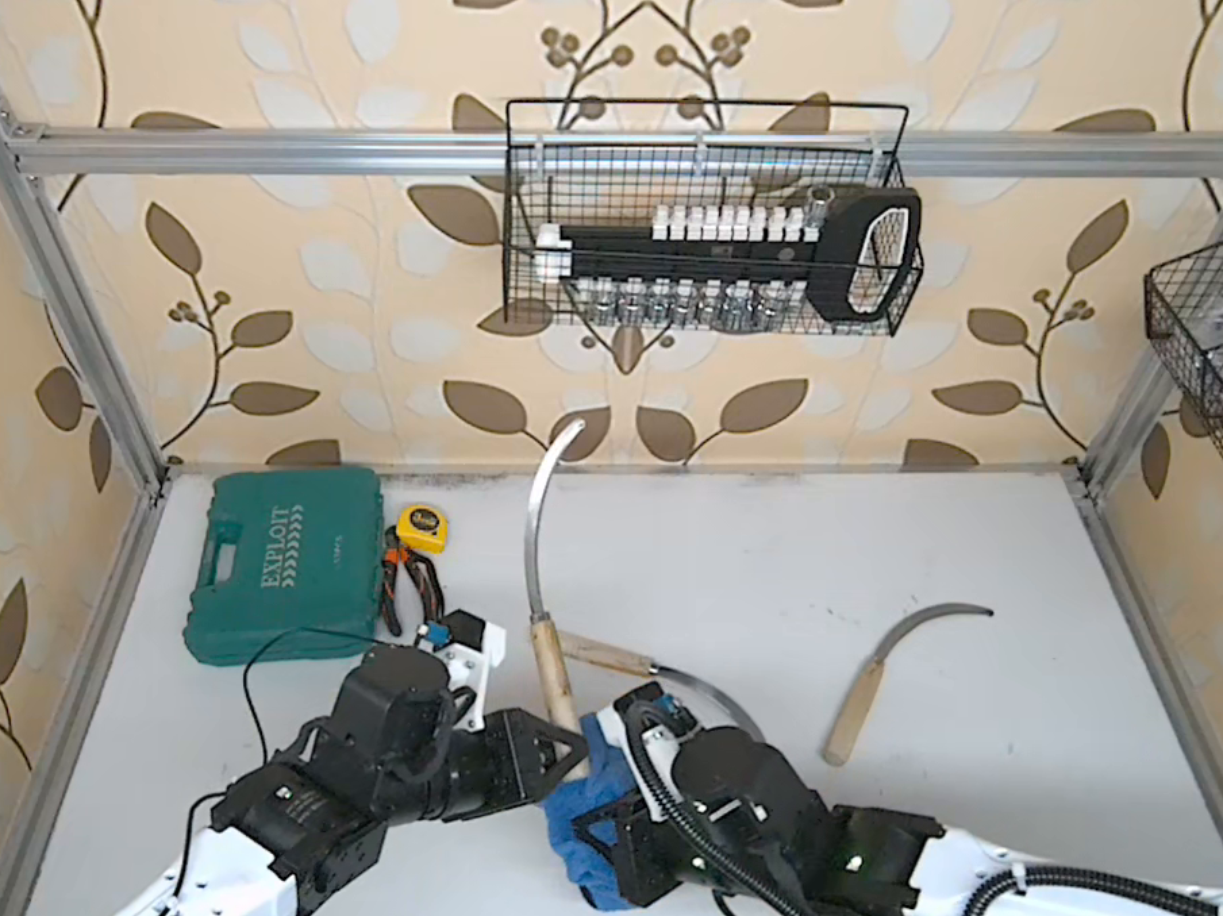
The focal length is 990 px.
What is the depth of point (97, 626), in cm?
115.2
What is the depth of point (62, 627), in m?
1.076
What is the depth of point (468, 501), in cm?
122.3
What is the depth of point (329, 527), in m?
1.116
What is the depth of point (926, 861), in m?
0.572
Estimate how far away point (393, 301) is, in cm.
107.7
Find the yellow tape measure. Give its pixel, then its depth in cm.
(422, 526), 115.1 cm
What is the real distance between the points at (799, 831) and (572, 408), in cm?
68.9
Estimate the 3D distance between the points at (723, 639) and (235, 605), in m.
0.520
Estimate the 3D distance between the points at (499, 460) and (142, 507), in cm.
45.8
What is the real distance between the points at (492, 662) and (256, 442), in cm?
64.5
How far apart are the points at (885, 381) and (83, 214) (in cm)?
88.8
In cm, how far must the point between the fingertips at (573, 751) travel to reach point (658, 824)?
10.2
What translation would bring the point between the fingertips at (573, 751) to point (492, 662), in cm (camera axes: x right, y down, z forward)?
-6.0, -7.3, -3.8
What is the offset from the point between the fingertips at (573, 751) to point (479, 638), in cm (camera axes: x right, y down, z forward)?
-7.1, -9.1, -3.7
